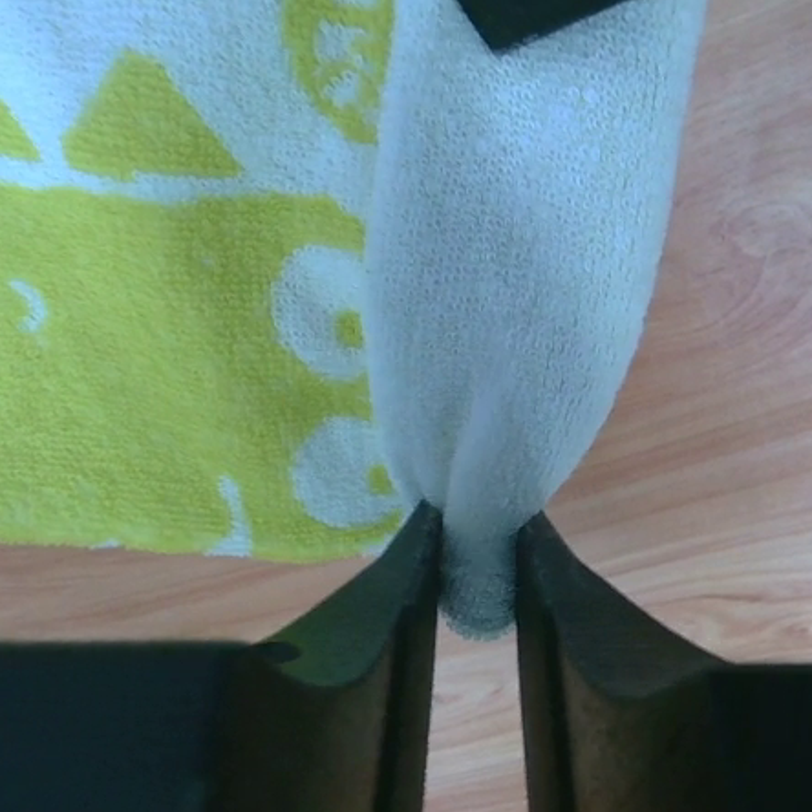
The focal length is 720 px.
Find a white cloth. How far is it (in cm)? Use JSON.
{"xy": [527, 165], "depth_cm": 10.9}
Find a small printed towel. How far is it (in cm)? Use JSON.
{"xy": [192, 220], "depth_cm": 12.5}
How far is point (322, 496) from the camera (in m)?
0.145
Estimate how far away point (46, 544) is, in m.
0.155
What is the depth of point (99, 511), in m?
0.148
